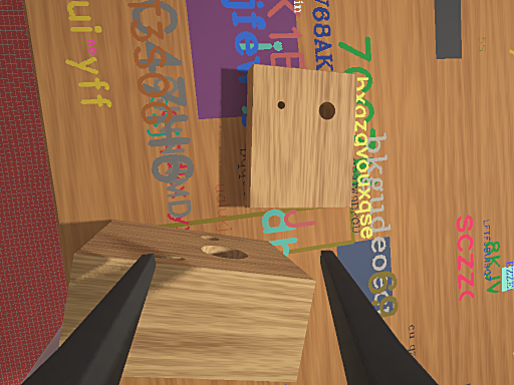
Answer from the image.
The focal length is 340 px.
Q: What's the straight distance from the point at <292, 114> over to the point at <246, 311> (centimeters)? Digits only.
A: 13.9
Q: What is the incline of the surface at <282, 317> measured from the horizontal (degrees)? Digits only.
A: 0
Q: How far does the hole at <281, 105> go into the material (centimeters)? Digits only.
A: 0.8
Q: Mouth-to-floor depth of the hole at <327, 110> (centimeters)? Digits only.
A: 1.1
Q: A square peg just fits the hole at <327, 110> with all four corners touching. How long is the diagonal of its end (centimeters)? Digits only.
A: 1.3
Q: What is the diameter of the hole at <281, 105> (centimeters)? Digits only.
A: 0.6
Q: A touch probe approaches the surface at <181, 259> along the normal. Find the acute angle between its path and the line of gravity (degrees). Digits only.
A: 90
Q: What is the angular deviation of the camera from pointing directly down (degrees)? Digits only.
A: 14
